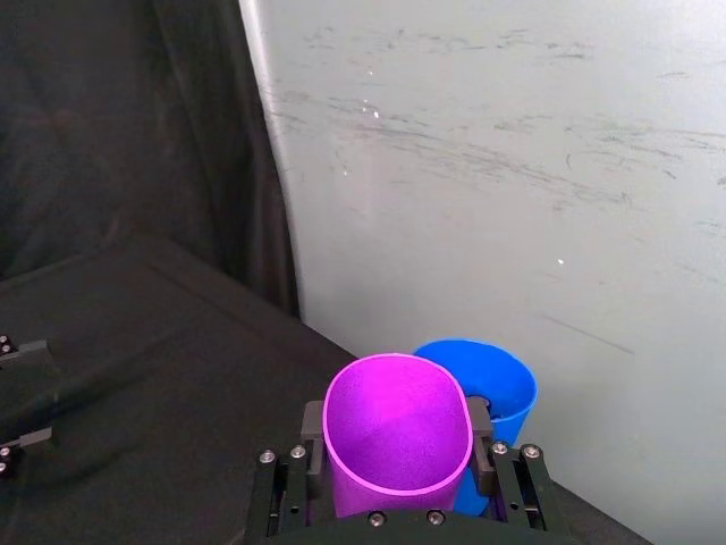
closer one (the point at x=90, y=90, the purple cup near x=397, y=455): purple cup near x=397, y=455
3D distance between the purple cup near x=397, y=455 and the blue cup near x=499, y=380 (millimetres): 135
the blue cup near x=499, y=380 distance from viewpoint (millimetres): 288
